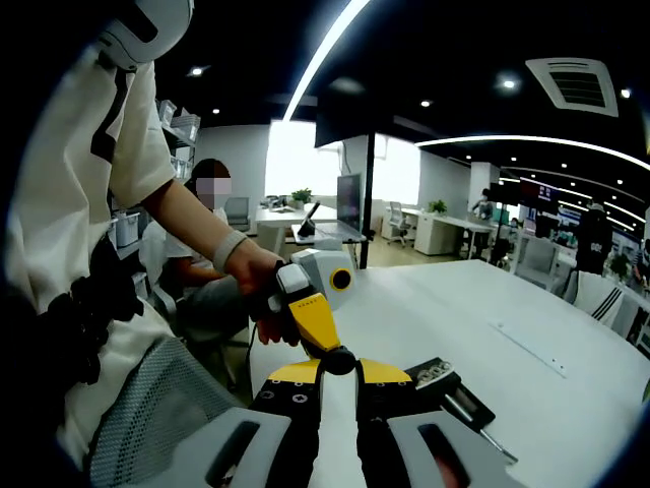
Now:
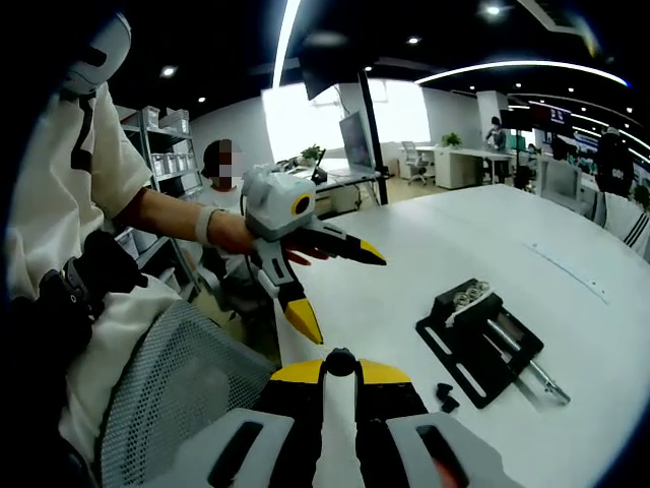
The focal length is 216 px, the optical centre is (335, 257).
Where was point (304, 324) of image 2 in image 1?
hidden
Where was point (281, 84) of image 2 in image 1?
[292, 119]
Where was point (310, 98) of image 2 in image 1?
[318, 143]
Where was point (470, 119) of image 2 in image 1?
[460, 188]
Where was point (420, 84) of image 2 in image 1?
[420, 147]
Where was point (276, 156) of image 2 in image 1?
[268, 189]
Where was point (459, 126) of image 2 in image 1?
[448, 193]
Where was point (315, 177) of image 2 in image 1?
[304, 228]
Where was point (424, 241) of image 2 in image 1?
[396, 313]
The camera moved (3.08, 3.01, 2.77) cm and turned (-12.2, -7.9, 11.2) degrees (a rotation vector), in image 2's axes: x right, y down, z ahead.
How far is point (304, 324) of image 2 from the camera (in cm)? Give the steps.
In image 1: hidden, so can't triangulate
Estimated depth ≈ 19.6 cm
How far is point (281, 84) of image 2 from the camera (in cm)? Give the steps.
In image 1: (292, 119)
Lens distortion: too large to triangulate
Estimated depth ≈ 322.3 cm
